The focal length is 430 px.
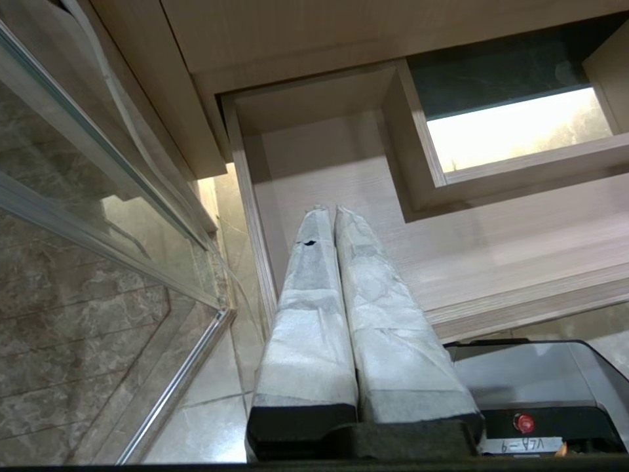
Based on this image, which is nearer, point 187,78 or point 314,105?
point 187,78

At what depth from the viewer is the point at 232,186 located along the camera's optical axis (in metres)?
0.868

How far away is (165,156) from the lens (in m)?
0.511

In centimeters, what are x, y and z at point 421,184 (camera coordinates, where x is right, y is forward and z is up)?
(14.9, 59.7, 7.2)

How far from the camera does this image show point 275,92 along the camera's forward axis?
56.5 cm

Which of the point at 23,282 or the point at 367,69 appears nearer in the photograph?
the point at 367,69

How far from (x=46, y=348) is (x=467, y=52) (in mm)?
918

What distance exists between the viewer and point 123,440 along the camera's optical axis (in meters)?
0.705

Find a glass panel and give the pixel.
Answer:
(38, 183)

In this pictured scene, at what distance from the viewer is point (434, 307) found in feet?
2.069

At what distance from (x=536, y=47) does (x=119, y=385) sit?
95.2cm

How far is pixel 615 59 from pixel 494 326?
46.9 cm

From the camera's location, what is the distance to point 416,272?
642 mm

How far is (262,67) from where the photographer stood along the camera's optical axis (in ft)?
1.600

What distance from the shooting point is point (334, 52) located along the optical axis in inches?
19.69

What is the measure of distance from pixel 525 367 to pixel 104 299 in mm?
725

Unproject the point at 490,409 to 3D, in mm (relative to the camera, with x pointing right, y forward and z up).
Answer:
(252, 611, -250)

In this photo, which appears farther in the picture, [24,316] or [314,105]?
[24,316]
